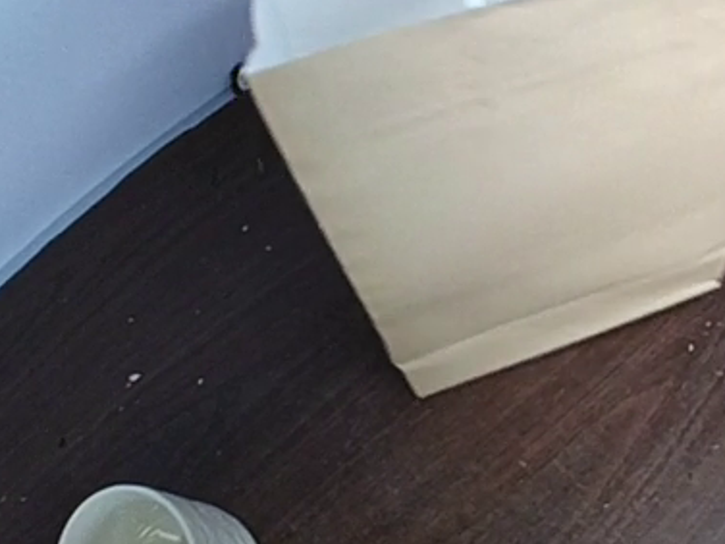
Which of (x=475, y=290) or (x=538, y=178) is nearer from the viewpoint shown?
(x=538, y=178)

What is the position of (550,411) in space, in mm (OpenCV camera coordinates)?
(113, 85, 373)

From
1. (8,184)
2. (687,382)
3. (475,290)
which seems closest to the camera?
(475,290)

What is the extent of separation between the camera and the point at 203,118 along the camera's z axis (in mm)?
580

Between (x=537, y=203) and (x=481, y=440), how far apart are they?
18.5cm

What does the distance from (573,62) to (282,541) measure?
0.31 meters

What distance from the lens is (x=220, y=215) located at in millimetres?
505

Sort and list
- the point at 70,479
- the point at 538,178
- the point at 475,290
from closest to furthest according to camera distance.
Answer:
the point at 538,178 → the point at 475,290 → the point at 70,479

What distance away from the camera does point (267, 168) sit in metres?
0.52

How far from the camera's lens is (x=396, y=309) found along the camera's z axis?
11.42 inches

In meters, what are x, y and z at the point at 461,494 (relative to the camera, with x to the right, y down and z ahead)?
(0.056, 0.130, 0.360)

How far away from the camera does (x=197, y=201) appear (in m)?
0.52

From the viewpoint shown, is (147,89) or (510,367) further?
(147,89)

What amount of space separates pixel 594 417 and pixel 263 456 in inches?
8.19

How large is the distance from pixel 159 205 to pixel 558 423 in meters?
0.36

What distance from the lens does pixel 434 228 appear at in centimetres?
24.1

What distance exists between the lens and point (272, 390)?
420 millimetres

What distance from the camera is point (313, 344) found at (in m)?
0.43

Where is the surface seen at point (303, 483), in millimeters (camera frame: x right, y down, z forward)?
(-38, 129, 384)

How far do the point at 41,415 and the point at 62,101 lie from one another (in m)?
0.25

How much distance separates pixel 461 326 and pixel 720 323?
0.19 m

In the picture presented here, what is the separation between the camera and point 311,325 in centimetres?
43.8

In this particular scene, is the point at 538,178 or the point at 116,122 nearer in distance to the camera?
the point at 538,178
